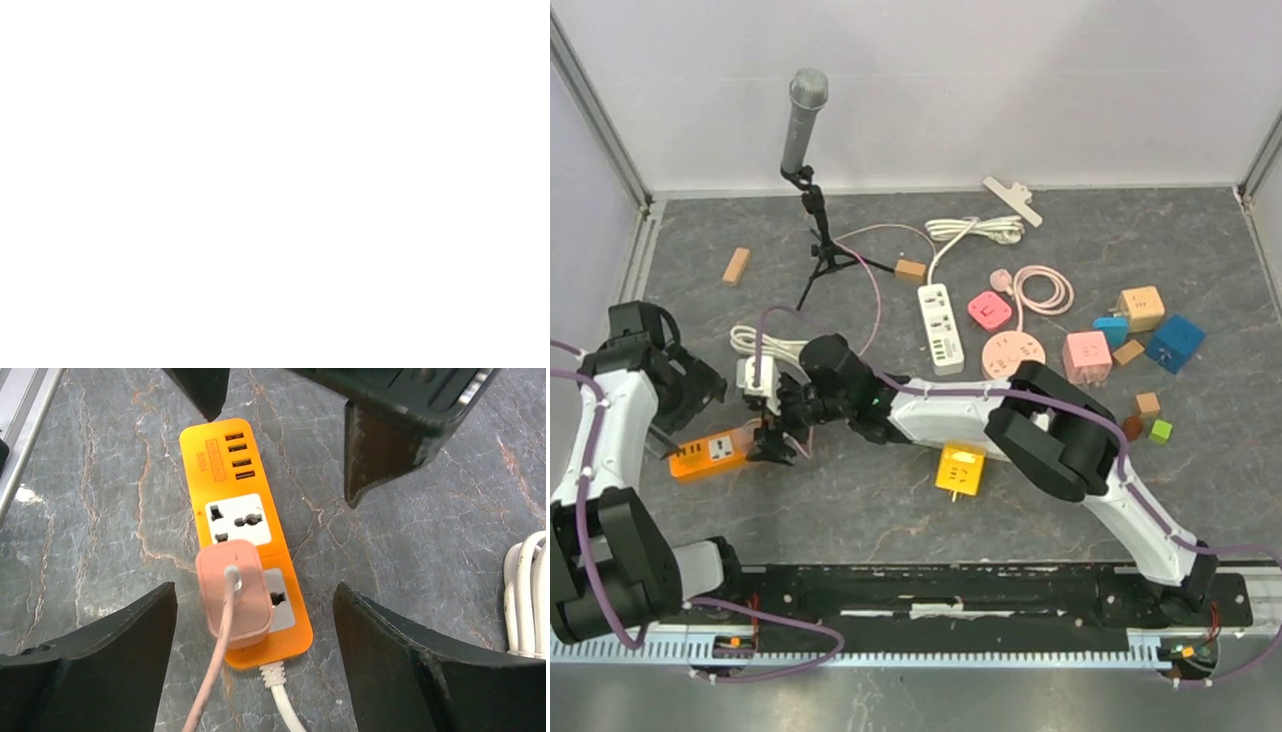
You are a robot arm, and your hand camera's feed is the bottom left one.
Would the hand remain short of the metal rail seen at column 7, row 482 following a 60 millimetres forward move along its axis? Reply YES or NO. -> YES.
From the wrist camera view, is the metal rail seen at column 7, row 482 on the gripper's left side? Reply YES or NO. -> YES.
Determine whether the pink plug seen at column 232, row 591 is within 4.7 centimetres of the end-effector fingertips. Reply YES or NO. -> YES.
